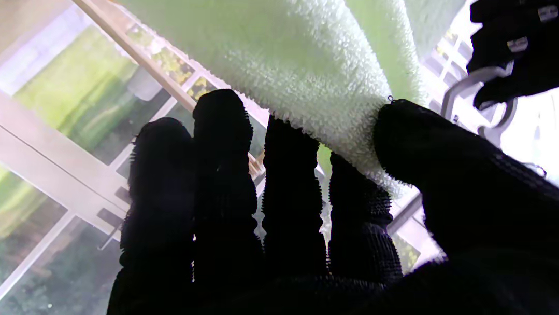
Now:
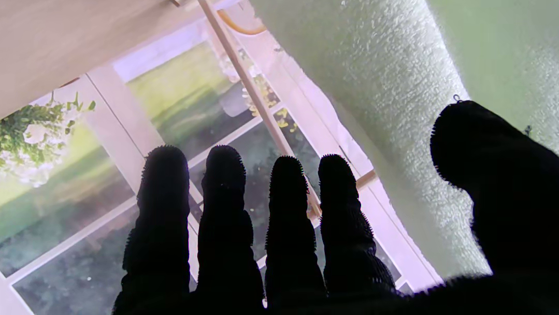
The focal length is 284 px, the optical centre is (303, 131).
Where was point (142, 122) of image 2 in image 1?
[47, 133]
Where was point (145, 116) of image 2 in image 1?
[48, 126]
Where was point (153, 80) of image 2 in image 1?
[43, 84]
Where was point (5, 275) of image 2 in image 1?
out of view
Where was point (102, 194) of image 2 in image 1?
[31, 220]
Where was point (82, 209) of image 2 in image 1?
[14, 242]
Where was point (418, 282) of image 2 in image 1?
hidden
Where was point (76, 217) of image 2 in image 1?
[11, 251]
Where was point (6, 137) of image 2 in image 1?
out of view
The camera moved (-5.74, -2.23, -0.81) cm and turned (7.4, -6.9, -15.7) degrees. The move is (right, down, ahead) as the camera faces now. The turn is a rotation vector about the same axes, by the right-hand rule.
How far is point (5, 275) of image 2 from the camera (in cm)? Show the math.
Match in image 1: out of view, so can't triangulate
Depth by eye ≈ 42.0 cm
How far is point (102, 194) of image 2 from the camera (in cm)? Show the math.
Match in image 1: (31, 220)
Lens distortion: too large to triangulate
Depth by eye ≈ 46.5 cm
